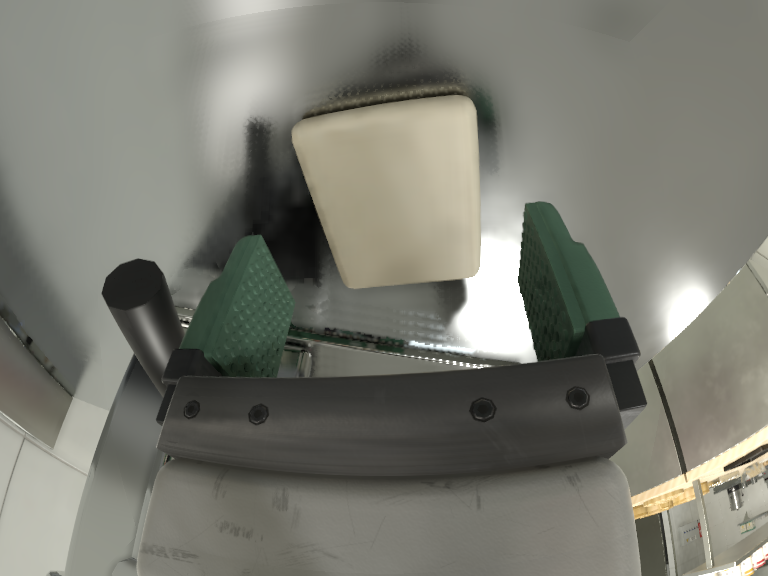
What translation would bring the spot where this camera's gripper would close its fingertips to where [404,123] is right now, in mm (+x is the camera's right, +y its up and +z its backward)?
(3, 46, 13)

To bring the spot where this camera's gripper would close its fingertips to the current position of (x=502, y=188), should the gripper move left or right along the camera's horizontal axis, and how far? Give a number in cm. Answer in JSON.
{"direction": "right", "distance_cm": 4.8}

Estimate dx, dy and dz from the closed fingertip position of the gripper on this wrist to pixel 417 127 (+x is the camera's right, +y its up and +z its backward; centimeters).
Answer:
(0.8, 4.5, 1.2)

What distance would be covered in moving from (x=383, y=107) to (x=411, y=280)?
0.276 ft

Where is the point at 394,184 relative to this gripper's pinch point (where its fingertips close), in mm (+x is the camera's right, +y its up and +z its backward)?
(0, 29, -6)

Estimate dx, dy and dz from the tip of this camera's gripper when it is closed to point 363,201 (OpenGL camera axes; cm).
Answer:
(-1.2, 2.4, -1.2)

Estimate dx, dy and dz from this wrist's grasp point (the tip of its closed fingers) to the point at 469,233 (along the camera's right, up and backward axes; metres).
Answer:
(0.033, 0.012, -0.021)

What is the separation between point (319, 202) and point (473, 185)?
6.2cm

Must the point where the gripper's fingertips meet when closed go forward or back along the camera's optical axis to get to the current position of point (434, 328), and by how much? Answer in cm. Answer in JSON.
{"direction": "forward", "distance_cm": 9.5}

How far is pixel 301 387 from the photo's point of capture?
70mm

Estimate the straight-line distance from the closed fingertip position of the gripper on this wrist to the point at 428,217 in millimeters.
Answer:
28

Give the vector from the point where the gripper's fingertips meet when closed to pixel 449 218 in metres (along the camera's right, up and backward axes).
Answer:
(0.023, 0.018, -0.016)

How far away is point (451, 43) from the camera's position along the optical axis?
10.6cm

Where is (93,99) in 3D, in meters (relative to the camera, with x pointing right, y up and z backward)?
(-0.135, 0.088, -0.115)

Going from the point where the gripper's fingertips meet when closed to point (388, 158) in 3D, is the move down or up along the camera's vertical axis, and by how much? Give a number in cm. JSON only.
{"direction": "up", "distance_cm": 3.7}

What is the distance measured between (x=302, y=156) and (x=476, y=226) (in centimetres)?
7.7

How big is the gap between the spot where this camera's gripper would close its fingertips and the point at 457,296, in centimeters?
8.3

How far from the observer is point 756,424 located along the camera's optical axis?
757mm

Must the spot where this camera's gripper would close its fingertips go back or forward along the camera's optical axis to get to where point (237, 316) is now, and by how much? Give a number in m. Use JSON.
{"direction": "back", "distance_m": 0.026}

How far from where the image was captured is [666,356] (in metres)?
1.33
